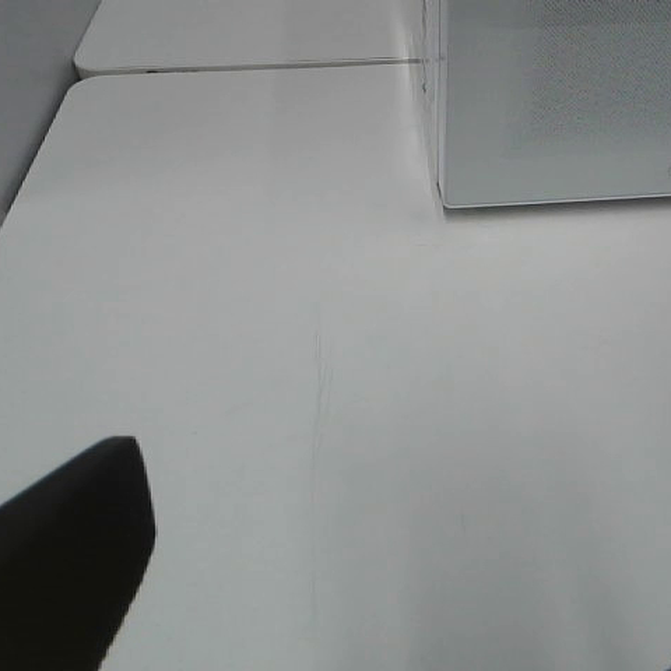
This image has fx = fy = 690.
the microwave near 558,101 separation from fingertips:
16 in
